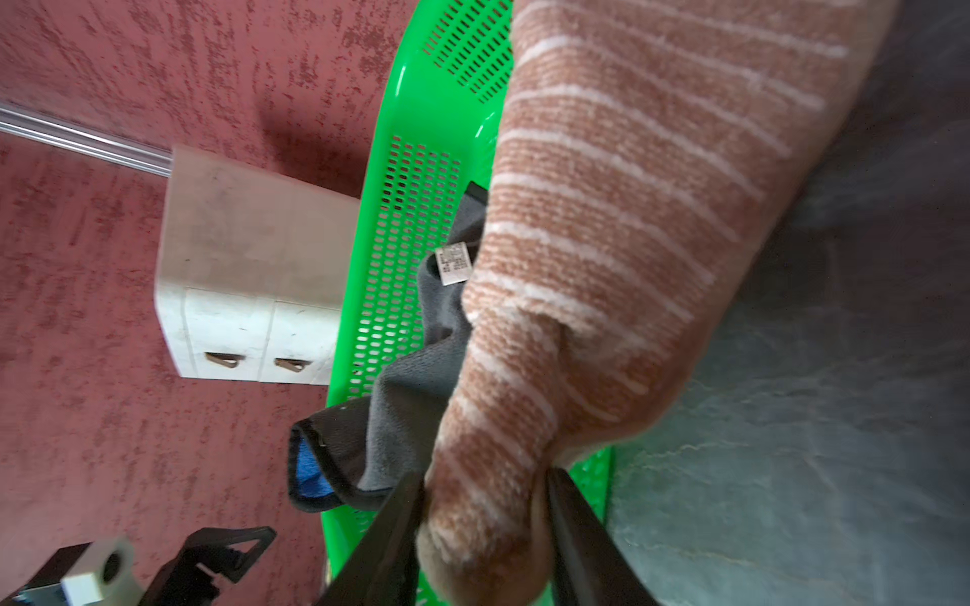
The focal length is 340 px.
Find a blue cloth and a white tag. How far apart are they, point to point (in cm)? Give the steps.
Blue cloth: at (311, 481), depth ≈ 27.5 cm
White tag: at (452, 255), depth ≈ 23.5 cm
Offset in the image plane ≈ 20.3 cm
Depth offset = 27.5 − 23.5 = 4.0 cm
Distance = √(offset in the image plane² + depth offset²) = √(20.3² + 4.0²) = 20.7 cm
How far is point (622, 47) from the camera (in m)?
0.098
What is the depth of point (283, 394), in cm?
67.8
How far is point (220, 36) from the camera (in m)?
0.361
